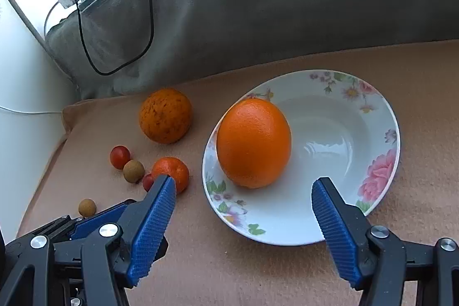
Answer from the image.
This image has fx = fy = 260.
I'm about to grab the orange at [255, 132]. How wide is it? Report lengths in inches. Somewhere near 2.5 inches.
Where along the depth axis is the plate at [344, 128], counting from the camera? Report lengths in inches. I'd say 8.9 inches.
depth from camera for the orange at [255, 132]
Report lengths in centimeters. Close to 20.2 centimeters.
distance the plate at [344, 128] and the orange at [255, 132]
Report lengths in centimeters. Around 8.9 centimeters, point to point.
